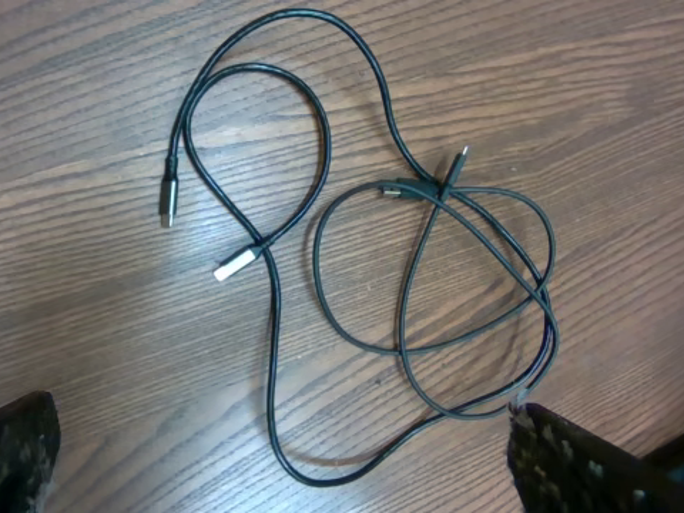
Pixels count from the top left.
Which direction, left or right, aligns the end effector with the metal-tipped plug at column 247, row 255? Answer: left
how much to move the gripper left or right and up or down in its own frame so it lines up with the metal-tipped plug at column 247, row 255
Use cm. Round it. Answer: 3 centimetres left; 6 centimetres down
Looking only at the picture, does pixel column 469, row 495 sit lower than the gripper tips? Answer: yes
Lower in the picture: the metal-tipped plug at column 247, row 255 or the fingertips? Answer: the fingertips
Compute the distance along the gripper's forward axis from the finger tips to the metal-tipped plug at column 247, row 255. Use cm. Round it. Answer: 20 centimetres
